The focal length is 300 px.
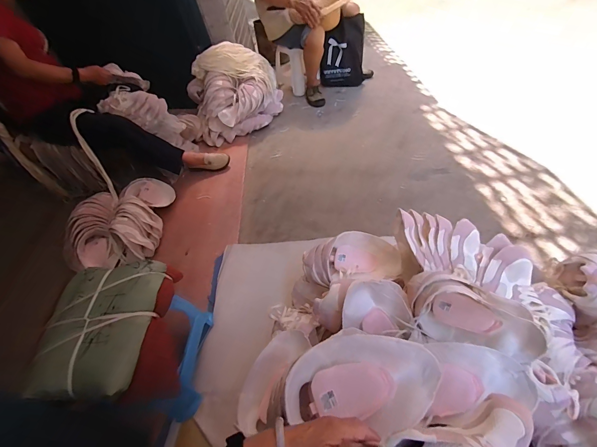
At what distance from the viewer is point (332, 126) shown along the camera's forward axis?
1795 mm

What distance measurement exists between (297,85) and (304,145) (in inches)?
26.96

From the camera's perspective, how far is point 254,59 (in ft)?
5.50

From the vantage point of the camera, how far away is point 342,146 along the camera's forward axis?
5.428 ft

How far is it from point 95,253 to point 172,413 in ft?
2.59

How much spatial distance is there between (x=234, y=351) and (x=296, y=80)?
5.949 feet

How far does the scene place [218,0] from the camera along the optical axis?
1.72m

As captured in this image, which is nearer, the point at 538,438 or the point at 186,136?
the point at 538,438

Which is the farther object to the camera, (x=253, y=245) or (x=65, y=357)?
(x=253, y=245)

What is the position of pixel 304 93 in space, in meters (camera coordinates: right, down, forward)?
(0.041, -0.924, 2.126)

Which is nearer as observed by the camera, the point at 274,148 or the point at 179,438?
the point at 179,438

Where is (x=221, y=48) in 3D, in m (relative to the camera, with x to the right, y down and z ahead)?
(-0.428, -0.968, 1.659)

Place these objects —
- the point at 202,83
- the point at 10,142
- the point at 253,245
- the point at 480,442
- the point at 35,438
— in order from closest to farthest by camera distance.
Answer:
the point at 480,442 < the point at 35,438 < the point at 253,245 < the point at 10,142 < the point at 202,83

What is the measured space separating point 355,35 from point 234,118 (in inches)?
38.46

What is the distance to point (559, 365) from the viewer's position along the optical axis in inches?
27.23

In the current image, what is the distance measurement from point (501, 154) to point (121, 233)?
1.74 m

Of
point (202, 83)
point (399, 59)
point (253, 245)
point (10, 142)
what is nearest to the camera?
point (253, 245)

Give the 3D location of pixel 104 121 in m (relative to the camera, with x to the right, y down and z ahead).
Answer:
(-0.899, -0.476, 1.393)

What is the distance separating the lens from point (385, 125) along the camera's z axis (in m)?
1.74

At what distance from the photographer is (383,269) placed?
2.817ft

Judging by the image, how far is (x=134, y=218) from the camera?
1.26 metres

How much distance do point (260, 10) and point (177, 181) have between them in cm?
127.2

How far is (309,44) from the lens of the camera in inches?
70.20
